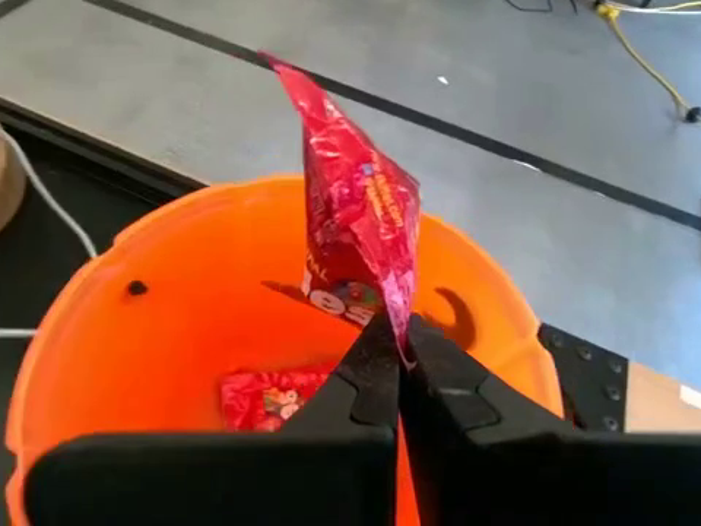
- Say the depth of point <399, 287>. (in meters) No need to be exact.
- 0.10 meters.
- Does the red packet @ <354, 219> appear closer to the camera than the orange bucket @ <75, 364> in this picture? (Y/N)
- Y.
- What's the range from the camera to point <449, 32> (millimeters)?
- 2109 millimeters.
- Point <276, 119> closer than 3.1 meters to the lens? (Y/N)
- Y.
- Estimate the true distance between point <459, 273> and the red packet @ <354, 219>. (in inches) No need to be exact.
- 5 inches.
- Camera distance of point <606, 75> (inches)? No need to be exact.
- 83 inches.
